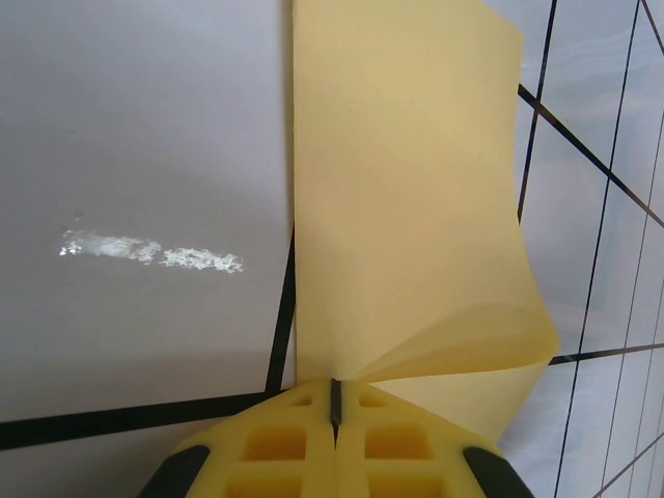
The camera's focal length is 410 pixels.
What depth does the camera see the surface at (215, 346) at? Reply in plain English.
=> The surface at (215, 346) sits 7.6 centimetres from the camera.
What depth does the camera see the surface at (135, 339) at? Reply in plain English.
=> The surface at (135, 339) sits 6.6 centimetres from the camera.
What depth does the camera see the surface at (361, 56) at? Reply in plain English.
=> The surface at (361, 56) sits 9.1 centimetres from the camera.
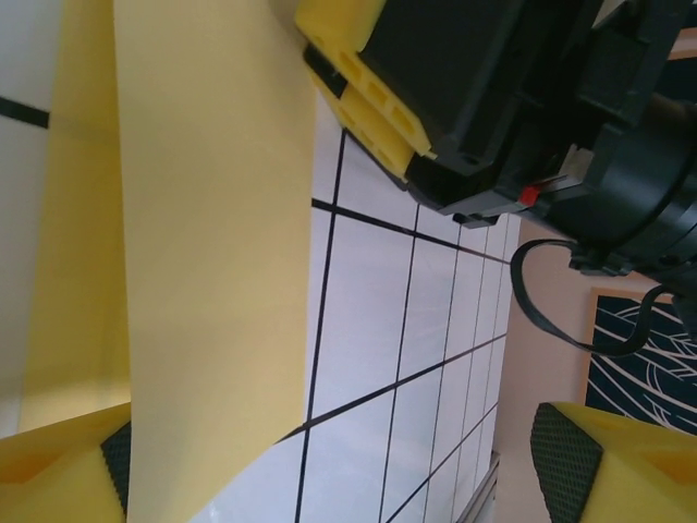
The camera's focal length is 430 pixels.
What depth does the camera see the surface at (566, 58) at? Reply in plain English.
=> The surface at (566, 58) sits 11.9 centimetres from the camera.
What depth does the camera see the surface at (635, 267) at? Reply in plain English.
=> The surface at (635, 267) sits 15.7 centimetres from the camera.
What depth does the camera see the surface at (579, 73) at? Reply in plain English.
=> The surface at (579, 73) sits 11.0 centimetres from the camera.
